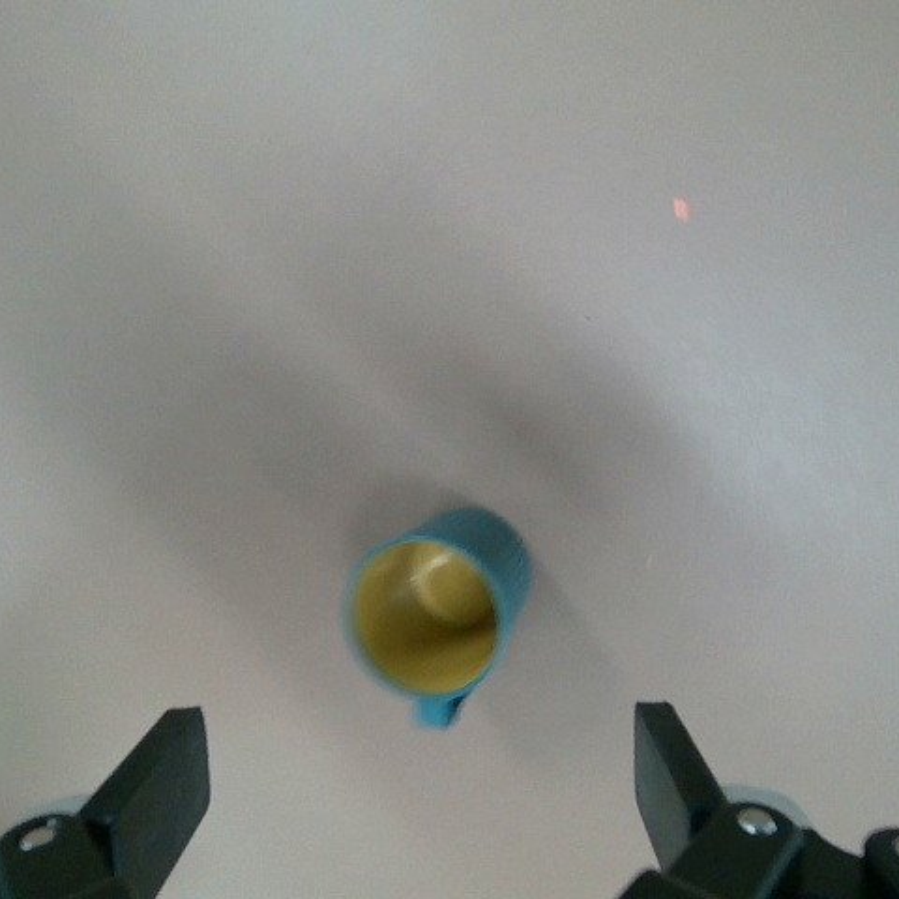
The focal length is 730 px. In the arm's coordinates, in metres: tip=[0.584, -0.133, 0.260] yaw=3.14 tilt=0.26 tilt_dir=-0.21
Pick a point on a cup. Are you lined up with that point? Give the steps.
Cup: pixel (433, 600)
Going straight down, the gripper lands at: (561, 524)
Offset right in the picture ~ -0.077 m
Offset up in the picture ~ -0.047 m
Picture right, in the arm's axes = (cos(yaw), sin(yaw)) = (cos(3.14), sin(3.14)) = (-1.000, 0.002)
Picture up, in the arm's axes = (-sin(yaw), cos(yaw)) = (-0.002, -1.000)
Move = offset right * picture right + offset up * picture up = -0.077 * (-1.000, 0.002) + (-0.047) * (-0.002, -1.000) = (0.077, 0.047) m
New position = tip + move = (0.584, -0.133) + (0.077, 0.047) = (0.661, -0.086) m
Distance to move = sqrt(0.077**2 + 0.047**2) = 0.090 m
Lined up (within 0.02 m)? 0.090 >= 0.02, so no
